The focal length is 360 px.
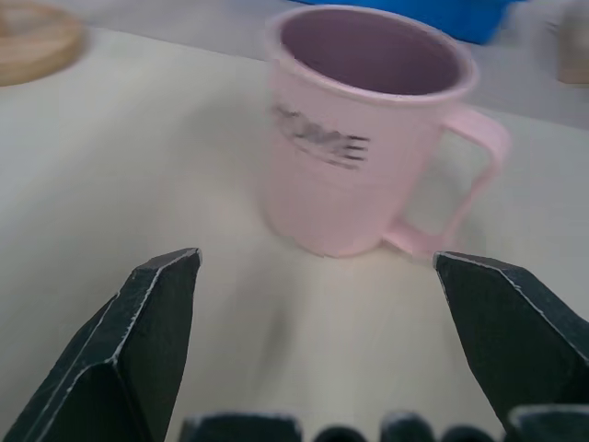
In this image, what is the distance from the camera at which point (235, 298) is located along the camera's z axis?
167mm

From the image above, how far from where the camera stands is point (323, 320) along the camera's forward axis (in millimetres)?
165

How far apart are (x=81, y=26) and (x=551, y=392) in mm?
395

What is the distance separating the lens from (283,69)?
0.133 metres

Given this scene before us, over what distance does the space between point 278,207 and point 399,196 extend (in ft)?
0.201

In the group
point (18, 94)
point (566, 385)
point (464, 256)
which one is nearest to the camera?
point (566, 385)

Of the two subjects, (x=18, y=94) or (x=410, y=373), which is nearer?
(x=410, y=373)

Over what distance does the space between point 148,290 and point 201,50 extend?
30.0 centimetres

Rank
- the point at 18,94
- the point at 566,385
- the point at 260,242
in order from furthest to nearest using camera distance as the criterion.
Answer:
1. the point at 18,94
2. the point at 260,242
3. the point at 566,385

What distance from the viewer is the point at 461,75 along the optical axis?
14.2 centimetres

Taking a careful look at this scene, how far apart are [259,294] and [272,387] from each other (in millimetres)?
42

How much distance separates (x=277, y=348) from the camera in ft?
0.506

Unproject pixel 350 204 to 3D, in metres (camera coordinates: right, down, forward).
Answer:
(0.027, -0.007, 0.164)

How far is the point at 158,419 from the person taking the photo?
6.7 centimetres

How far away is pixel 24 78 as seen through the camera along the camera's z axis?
0.849 feet

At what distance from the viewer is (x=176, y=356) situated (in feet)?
0.252

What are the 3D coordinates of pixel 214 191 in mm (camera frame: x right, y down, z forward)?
(-43, -17, 208)

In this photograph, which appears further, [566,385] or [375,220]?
[375,220]

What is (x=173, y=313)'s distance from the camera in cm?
7.8

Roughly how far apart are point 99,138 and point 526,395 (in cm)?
24.4

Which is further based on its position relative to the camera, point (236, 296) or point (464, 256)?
point (236, 296)

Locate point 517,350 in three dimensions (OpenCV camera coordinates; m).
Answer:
(0.044, 0.025, 0.069)

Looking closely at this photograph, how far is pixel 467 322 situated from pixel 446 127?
0.088 metres
